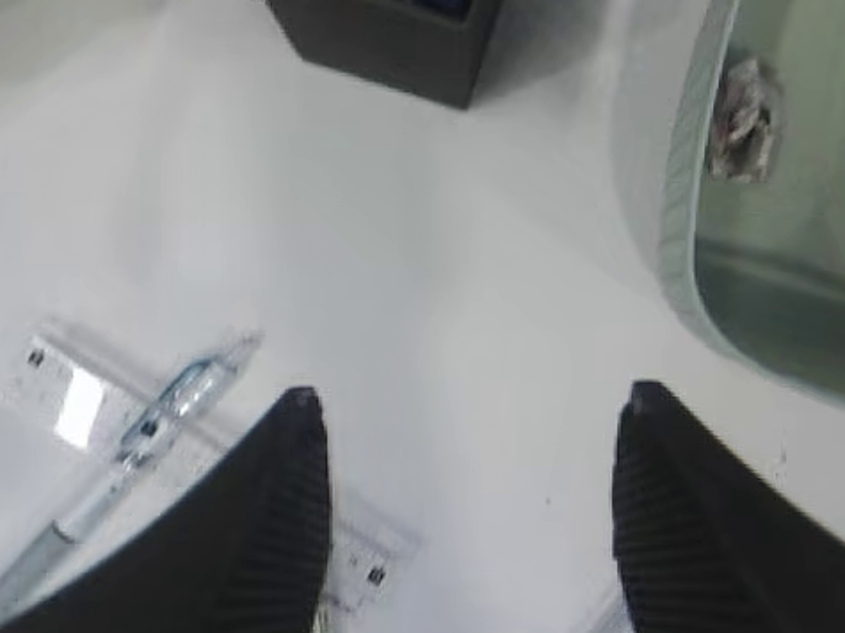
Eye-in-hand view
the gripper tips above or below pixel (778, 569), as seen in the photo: above
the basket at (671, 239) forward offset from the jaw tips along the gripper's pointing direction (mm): 153
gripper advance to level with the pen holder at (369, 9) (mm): 166
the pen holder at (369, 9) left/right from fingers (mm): left by 26
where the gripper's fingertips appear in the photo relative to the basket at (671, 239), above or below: below
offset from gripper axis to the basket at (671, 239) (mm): right by 68, then down by 47
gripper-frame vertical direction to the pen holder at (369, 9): up
